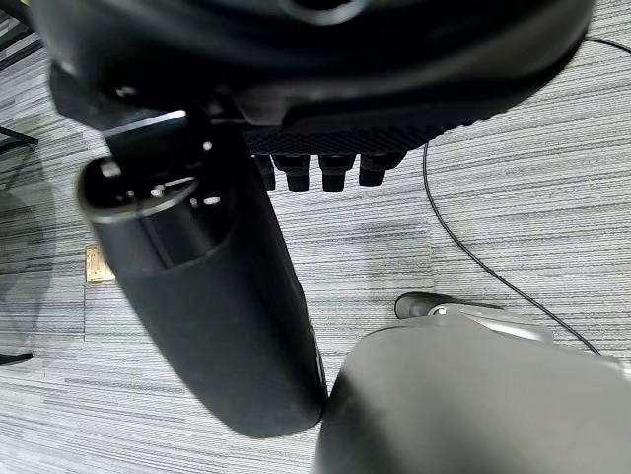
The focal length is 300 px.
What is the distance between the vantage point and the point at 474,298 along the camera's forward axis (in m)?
0.565

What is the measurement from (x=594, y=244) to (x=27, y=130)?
5.728ft

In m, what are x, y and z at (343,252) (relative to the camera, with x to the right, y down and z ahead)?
(0.065, 0.014, 0.650)

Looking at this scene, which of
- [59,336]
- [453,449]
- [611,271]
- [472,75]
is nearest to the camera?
[472,75]

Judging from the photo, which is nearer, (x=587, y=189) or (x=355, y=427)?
(x=355, y=427)

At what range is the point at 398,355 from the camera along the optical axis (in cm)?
11.8

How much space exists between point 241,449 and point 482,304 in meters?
0.622

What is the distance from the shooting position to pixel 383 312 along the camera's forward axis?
2.010 ft

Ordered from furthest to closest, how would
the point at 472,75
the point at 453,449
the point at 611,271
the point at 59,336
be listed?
the point at 59,336 > the point at 611,271 > the point at 453,449 > the point at 472,75

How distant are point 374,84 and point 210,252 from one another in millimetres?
48

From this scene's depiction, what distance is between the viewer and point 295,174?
0.147 m

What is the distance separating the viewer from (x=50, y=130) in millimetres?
1063

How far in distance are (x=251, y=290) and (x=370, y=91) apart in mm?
52

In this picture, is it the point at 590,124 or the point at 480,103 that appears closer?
the point at 480,103

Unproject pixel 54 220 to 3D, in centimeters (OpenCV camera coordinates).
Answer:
(-87.5, -8.5, 99.9)

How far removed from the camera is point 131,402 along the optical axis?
0.802 meters

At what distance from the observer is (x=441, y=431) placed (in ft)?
0.288

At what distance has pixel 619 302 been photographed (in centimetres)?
49.8

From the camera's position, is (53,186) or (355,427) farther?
(53,186)

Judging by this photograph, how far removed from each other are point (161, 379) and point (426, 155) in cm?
84.5

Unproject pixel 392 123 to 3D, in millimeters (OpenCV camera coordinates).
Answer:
(19, -29, 71)

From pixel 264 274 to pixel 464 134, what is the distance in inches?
25.43

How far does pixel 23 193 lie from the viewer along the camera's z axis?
108.1cm
